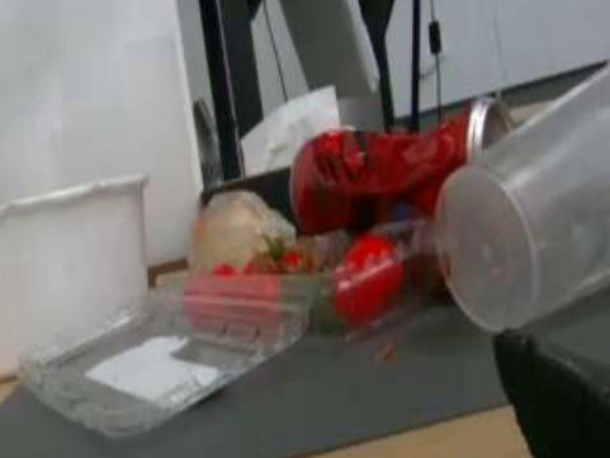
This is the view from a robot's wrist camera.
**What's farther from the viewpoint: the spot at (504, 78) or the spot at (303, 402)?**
spot at (504, 78)

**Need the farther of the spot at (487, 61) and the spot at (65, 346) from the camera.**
spot at (487, 61)

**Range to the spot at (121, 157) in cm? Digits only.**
76.7

